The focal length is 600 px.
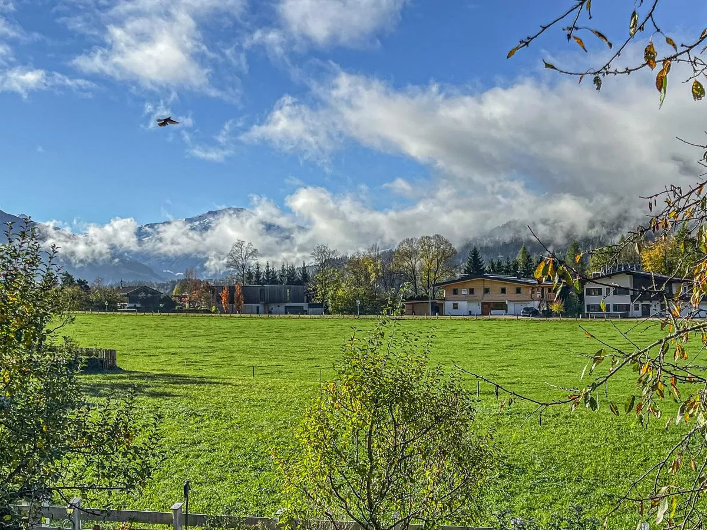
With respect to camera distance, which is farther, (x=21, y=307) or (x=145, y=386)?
(x=145, y=386)

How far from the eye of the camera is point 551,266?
3.18 m

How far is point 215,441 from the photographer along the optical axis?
18752 millimetres

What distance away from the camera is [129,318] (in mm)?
69794

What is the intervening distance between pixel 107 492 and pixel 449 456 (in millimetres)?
9087

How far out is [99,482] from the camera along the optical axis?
6871 millimetres

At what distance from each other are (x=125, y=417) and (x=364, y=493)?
3124 mm

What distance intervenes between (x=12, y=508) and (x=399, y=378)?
14.2 ft

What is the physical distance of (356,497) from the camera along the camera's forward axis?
786 centimetres

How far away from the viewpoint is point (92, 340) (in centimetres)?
4924

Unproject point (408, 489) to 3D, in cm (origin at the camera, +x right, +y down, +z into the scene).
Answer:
(72, 291, 774)

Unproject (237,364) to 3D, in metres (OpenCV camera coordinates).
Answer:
(-7.51, 6.41, 38.59)

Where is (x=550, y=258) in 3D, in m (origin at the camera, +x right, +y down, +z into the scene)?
(1.01, -0.03, 3.07)

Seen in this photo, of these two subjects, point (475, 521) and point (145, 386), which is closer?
point (475, 521)

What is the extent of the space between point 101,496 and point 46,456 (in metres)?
8.44

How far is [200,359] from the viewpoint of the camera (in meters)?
40.8

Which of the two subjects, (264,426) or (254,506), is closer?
(254,506)

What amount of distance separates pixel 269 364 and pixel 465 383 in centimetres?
1487

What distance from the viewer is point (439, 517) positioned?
25.6ft

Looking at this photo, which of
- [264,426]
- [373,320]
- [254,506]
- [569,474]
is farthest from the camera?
[373,320]

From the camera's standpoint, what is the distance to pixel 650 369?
329 cm

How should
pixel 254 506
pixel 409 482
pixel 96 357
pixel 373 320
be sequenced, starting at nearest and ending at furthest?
pixel 409 482 < pixel 254 506 < pixel 96 357 < pixel 373 320

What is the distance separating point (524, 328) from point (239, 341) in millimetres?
25852
